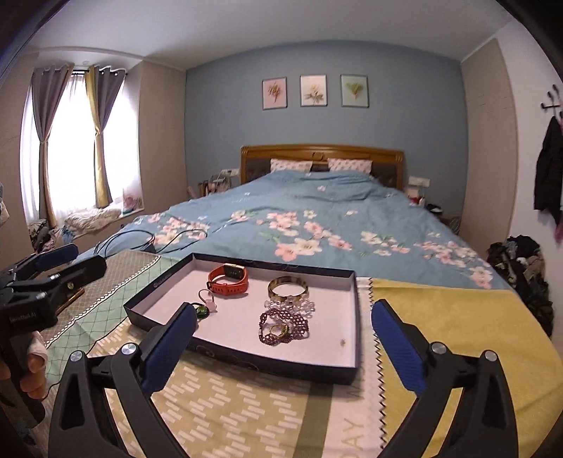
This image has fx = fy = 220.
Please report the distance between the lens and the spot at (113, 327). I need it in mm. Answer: roughly 226 mm
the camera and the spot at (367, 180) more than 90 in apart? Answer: nope
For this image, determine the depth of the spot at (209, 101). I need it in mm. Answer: roughly 2288 mm
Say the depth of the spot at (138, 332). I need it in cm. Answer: roughly 22.8 cm
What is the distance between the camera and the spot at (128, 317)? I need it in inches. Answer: roughly 9.8 in
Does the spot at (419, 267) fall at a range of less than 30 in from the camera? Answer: yep
